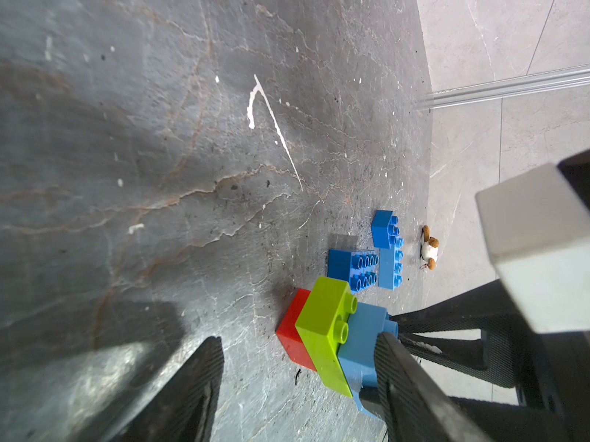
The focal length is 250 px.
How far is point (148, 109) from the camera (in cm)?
8.3
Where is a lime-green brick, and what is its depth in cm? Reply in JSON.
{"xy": [322, 328], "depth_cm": 12.4}
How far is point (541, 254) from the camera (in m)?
0.06
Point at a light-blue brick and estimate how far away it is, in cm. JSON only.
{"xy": [361, 345], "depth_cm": 12.7}
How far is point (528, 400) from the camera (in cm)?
11.8
